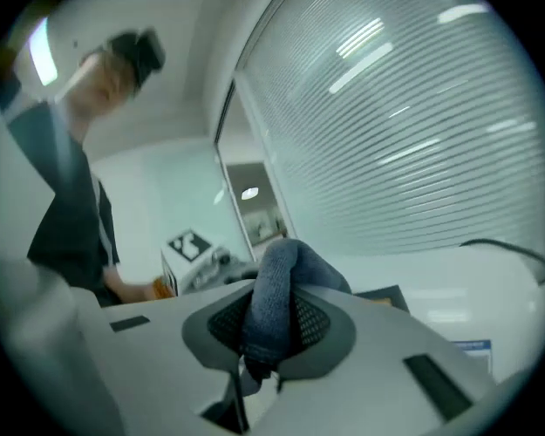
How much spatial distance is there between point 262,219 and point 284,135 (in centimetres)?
289.8

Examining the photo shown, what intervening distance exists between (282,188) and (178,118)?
1866 mm

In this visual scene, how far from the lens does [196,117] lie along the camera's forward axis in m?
1.38

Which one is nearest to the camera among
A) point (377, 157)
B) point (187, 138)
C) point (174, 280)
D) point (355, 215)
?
point (174, 280)

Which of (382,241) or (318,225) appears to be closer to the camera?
(382,241)

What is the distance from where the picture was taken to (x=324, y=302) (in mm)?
67

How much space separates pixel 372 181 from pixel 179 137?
1933mm

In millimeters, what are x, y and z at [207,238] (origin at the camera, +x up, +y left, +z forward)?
(-34, 106, 201)

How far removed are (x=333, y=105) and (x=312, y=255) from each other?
52.1 centimetres

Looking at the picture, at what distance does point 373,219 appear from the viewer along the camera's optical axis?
35.6cm

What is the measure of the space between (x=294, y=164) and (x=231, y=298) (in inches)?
23.54

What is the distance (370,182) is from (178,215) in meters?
1.50

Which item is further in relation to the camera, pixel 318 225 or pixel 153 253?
pixel 153 253

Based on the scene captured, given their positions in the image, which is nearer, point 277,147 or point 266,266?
point 266,266

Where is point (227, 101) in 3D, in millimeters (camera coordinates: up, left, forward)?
(1063, 416, 917)

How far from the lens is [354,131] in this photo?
0.33m

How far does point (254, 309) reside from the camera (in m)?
0.07

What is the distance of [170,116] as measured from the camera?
121.3 cm

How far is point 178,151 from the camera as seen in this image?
1259mm

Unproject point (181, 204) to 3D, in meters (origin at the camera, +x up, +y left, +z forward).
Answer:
(0.138, 0.943, 1.196)

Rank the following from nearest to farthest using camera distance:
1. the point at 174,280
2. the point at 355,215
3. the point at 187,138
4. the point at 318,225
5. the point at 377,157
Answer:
the point at 174,280
the point at 377,157
the point at 355,215
the point at 318,225
the point at 187,138

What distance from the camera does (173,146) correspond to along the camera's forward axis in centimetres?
123.0

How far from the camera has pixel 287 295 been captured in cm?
7.9
